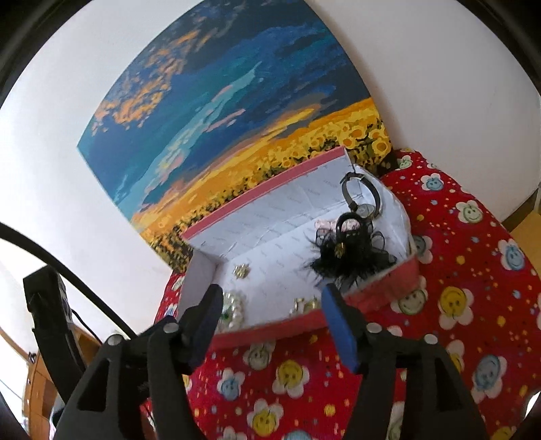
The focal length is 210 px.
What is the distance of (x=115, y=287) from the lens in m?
0.615

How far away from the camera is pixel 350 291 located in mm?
138

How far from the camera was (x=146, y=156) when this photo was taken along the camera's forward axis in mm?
284

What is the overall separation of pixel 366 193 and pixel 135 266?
0.616 metres

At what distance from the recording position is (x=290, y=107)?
0.784ft

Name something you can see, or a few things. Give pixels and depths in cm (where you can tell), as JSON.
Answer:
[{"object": "gold brooch", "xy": [241, 271], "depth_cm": 29.9}, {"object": "gold earring", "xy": [307, 305]}, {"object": "ring-shaped watch", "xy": [363, 196]}, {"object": "black feather clip", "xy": [352, 257], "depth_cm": 17.0}, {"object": "sunflower painting", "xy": [237, 135], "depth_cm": 26.6}, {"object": "pearl bracelet", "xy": [233, 306]}]

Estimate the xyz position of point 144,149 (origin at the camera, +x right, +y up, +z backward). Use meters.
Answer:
(-0.212, 0.142, -0.278)

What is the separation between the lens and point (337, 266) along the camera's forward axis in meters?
0.177

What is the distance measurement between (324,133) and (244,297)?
0.808 ft

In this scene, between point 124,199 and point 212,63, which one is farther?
point 124,199

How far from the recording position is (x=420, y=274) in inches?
6.02

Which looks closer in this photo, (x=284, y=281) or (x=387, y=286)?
(x=387, y=286)

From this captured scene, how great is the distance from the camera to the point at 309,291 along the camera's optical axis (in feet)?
0.703

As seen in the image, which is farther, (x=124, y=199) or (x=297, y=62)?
(x=124, y=199)

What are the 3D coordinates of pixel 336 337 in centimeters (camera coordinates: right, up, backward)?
(3.1, -4.8, -8.5)

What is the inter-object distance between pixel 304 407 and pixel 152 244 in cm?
40.4

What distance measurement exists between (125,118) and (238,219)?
268mm

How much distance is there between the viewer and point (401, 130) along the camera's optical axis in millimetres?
275
